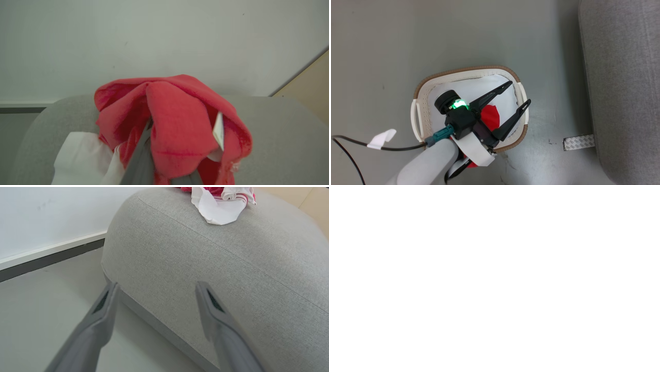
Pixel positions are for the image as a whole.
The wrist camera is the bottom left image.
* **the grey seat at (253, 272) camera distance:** 33.3 cm
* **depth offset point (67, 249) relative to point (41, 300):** 13.0 cm
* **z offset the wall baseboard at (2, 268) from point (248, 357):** 39.7 cm
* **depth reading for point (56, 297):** 52.2 cm
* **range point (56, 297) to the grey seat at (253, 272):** 50.3 cm
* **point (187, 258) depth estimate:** 36.2 cm
